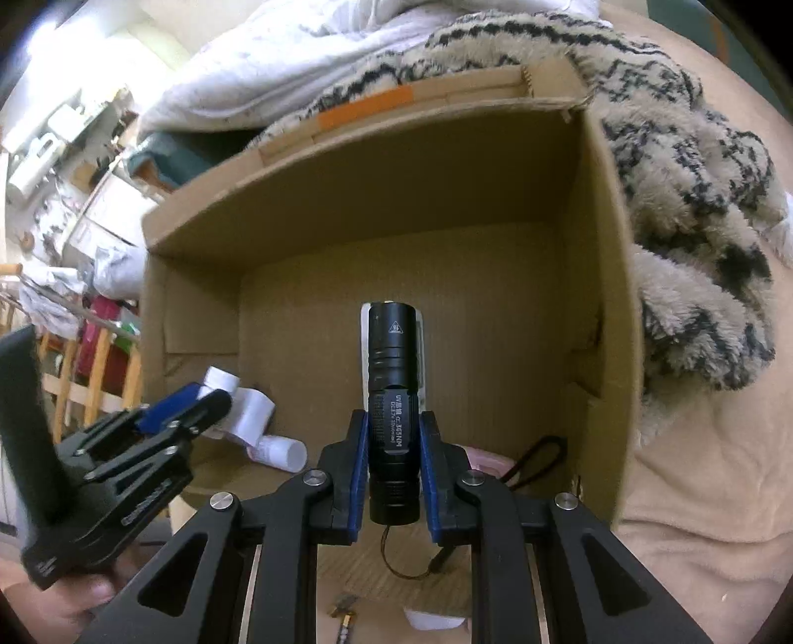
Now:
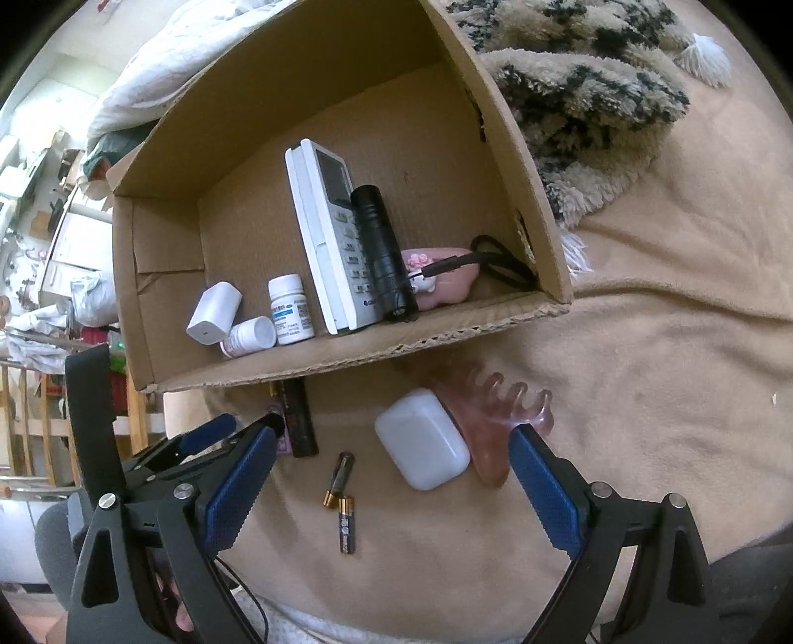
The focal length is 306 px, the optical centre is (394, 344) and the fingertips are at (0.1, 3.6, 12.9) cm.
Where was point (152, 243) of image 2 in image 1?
[185, 319]
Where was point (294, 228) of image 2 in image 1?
[350, 368]
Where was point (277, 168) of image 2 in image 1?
[343, 287]
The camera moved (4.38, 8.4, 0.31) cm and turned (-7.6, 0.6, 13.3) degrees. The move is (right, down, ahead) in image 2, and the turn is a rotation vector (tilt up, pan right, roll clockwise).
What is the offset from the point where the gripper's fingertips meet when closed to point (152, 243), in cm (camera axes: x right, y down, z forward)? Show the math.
Same point in image 1: (185, 319)
Lens distortion: too large to triangulate
Estimated depth ≈ 20.2 cm
Right of the camera ≈ -22.1 cm
Down from the camera ≈ -9.1 cm
Offset = (right, down, depth) - fingertips = (-22.1, -9.1, 20.2) - (0.1, 3.6, 12.9) = (-22.2, -12.7, 7.3) cm
If I closed now, would that point be between the fingertips? no
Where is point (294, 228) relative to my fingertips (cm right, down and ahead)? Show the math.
Same point in image 1: (350, 368)
Lens distortion: too large to triangulate
Estimated depth ≈ 21.3 cm
Right of the camera ≈ -7.6 cm
Down from the camera ≈ -8.8 cm
Offset = (right, down, depth) - fingertips = (-7.6, -8.8, 21.3) - (0.1, 3.6, 12.9) = (-7.7, -12.4, 8.4) cm
If I closed now, would that point be between the fingertips? no
